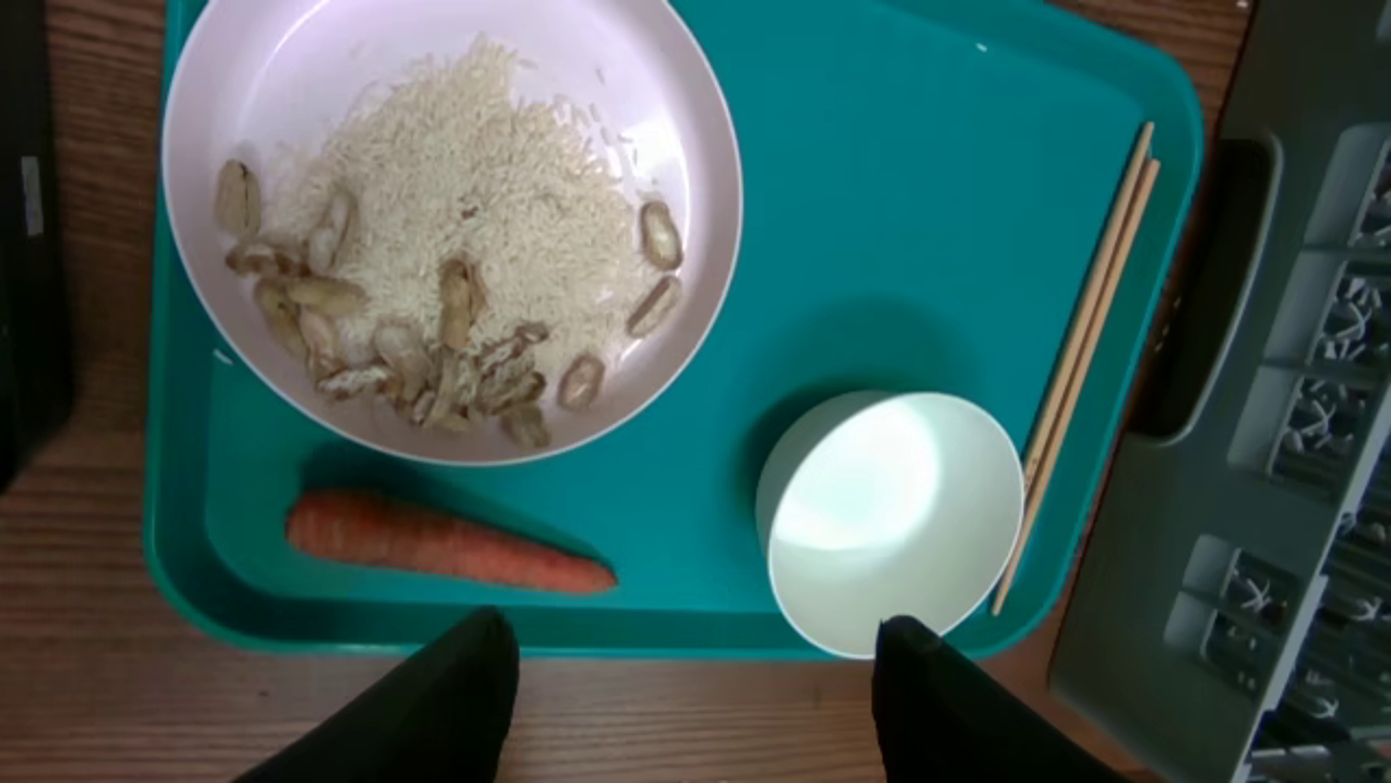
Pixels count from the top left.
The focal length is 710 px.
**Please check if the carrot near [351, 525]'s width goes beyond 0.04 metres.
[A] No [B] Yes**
A

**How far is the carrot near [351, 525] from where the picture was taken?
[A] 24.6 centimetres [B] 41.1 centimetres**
A

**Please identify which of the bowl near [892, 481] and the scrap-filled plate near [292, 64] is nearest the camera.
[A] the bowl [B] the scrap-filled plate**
B

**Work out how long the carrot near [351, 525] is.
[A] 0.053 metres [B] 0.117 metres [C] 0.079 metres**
B

